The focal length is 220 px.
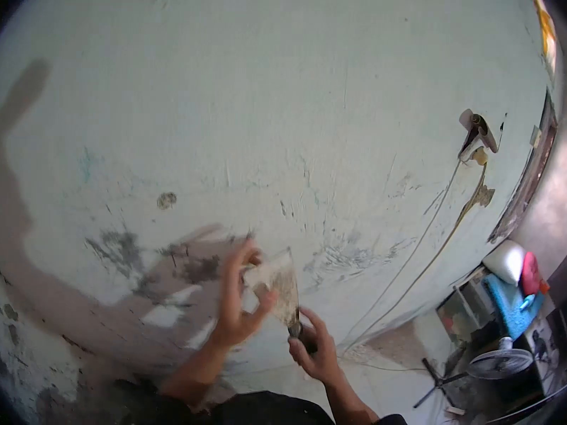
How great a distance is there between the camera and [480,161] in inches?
11.62

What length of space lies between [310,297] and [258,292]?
0.859 feet

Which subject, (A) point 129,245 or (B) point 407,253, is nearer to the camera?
(A) point 129,245

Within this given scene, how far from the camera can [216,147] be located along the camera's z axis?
21.8cm

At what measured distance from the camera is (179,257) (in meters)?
0.31

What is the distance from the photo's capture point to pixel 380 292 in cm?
62.6

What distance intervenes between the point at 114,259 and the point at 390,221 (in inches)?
19.50

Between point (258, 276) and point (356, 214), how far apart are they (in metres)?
0.18

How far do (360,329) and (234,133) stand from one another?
1007 mm

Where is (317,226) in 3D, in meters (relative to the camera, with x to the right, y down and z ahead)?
(0.053, 0.021, 0.337)

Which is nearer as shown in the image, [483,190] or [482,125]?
[482,125]

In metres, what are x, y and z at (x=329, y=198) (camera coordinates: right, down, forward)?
(0.065, -0.020, 0.304)

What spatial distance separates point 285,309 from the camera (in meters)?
0.29

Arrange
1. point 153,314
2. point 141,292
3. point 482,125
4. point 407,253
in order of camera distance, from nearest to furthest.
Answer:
point 482,125 < point 141,292 < point 153,314 < point 407,253

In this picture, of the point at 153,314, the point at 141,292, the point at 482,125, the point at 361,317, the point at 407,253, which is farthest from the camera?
the point at 361,317

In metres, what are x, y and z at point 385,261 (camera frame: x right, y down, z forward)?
(0.246, 0.119, 0.478)

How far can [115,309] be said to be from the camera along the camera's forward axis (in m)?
0.36

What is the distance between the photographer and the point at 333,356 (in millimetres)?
304

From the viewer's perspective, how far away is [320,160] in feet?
0.85

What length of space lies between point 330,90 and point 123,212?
0.29m

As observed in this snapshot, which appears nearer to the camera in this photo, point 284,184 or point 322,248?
point 284,184

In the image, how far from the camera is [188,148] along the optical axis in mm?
210

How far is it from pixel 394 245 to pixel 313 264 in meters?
0.20
